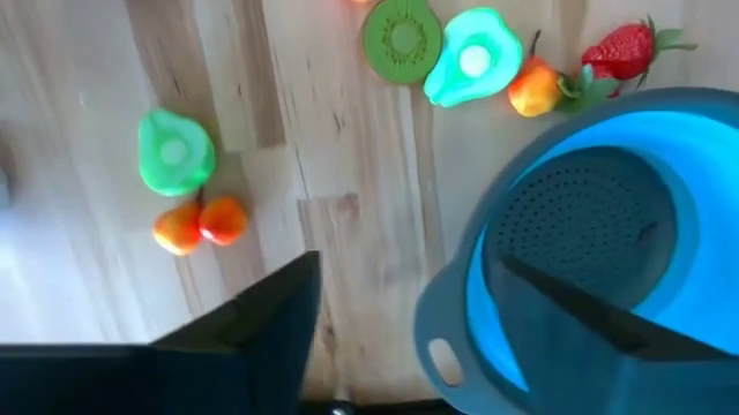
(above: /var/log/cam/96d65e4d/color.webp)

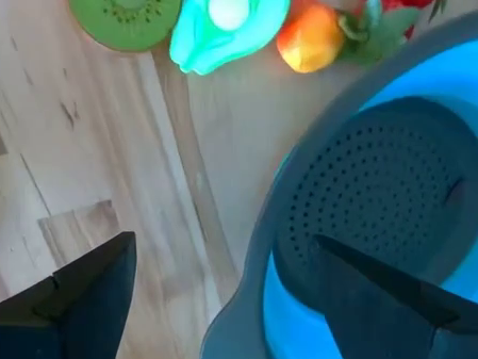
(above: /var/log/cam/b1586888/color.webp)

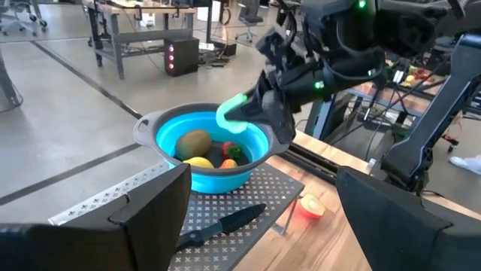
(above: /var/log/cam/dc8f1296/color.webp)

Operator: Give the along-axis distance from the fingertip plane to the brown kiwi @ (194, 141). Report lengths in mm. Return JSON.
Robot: {"answer_mm": 295}
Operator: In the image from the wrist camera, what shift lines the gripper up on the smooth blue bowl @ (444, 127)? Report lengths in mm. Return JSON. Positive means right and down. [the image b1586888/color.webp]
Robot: {"right_mm": 134, "down_mm": -25}
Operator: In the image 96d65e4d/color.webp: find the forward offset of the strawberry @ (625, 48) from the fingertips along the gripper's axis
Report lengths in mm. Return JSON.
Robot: {"answer_mm": 144}
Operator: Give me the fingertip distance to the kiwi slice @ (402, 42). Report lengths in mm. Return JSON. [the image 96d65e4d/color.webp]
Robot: {"answer_mm": 154}
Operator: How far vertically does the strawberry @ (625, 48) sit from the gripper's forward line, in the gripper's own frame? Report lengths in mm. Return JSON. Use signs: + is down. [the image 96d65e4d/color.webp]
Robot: {"down_mm": -71}
